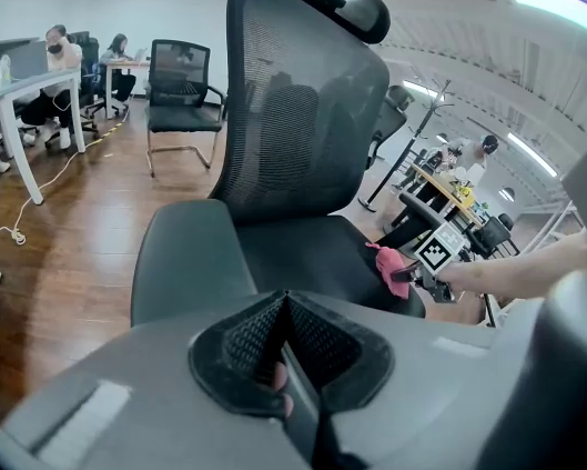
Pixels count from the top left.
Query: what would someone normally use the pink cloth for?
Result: wiping or cleaning things
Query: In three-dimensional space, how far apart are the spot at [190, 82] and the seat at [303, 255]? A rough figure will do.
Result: About 58 in
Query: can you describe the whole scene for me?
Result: it's a bright office with a shiny wooden floor and white walls, seen past dark gripper jaws at the bottom. a black office chair fills the middle, and an arm reaches in from the right with a gripper holding a pink cloth on it. people are sitting at desks on the left, and there's more activity around a table on the right.
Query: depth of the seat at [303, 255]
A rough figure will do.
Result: About 16 in
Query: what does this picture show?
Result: a wrist or gripper camera view of an office, with a black mesh chair up close and people at desks in the background.
